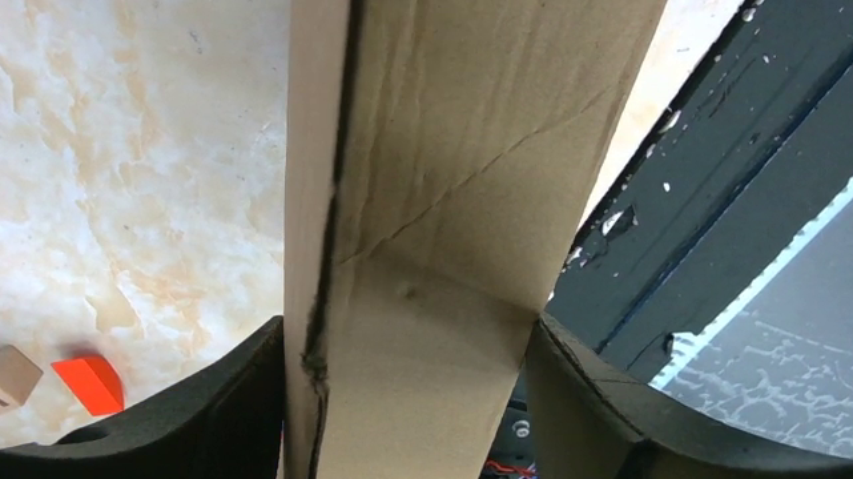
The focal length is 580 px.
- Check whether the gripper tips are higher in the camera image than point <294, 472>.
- yes
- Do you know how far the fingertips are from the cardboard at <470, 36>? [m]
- 0.077 m
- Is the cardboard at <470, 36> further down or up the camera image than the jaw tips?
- up
